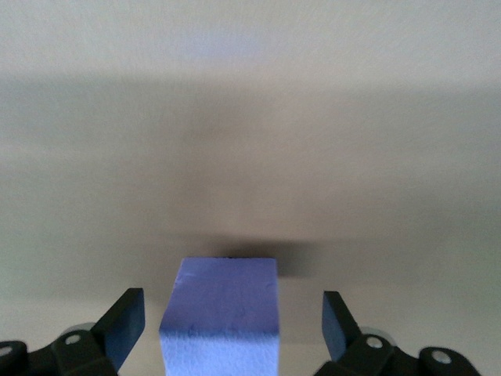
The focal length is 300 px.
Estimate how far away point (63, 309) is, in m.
0.21
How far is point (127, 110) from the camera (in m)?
0.15
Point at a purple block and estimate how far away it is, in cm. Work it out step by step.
Pixel: (220, 323)
Edges: (163, 316), (278, 316)
Span in the image = 278 - 163 = 115 px
Actual span ≈ 5.4 cm
Depth = focal length × actual span / span in the image = 300 × 5.4 / 115 = 14.1 cm
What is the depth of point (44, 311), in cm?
21.5
